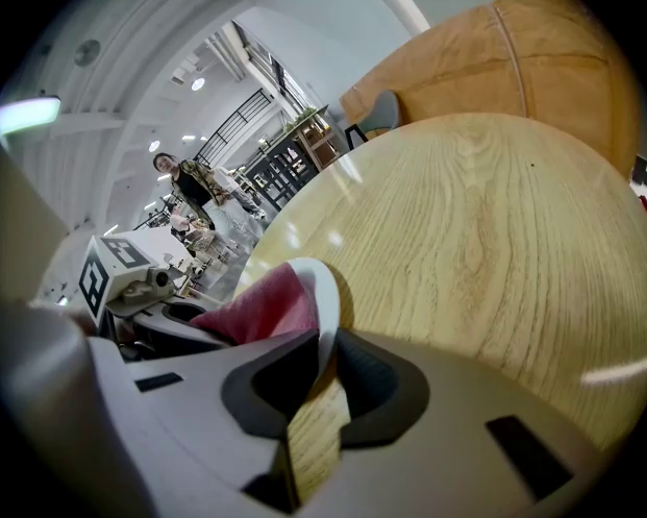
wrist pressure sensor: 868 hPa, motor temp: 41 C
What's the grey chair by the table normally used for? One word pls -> Sitting
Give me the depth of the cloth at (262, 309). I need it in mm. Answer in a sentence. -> The cloth at (262, 309) lies at roughly 144 millimeters from the camera.
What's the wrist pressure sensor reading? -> The wrist pressure sensor reads 868 hPa.
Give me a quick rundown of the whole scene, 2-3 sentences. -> A gripper with dark fingertips is holding the rim of a white dish or plate at a round light wood table, with a reddish-pink cloth-like item next to it. Another gripper-like device with a black and white marker cube is on the left, and a tan padded seat is behind the table. A person is standing in the background of a large, bright room with a white ceiling.
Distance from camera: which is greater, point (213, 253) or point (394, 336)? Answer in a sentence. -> Between point (213, 253) and point (394, 336), the greater distance from the camera belongs to point (213, 253).
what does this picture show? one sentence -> A wrist-camera view of a gripper at a round wooden table in a large indoor space, with a person standing in the background.
